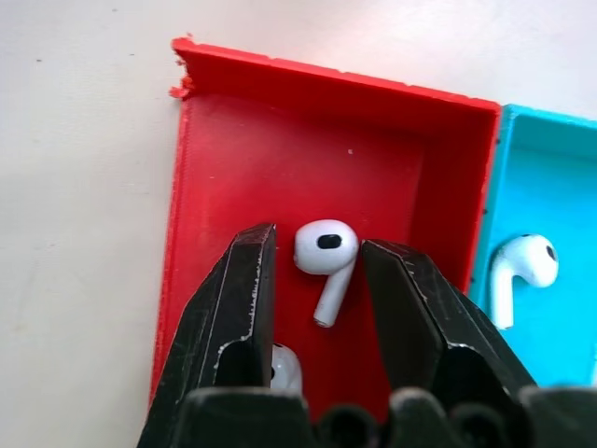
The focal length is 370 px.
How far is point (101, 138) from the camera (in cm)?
10.4
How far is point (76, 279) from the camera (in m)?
0.105
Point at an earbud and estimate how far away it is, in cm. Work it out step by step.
Pixel: (527, 257)
Edge pixels: (491, 302), (549, 242)
Apparent size = sqrt((549 - 491)^2 + (302 - 242)^2) = 83 px
Real size ≈ 2.4 cm
Depth = focal length * real size / apparent size = 370 * 2.4 / 83 = 10.7 cm
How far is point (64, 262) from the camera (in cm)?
10.5
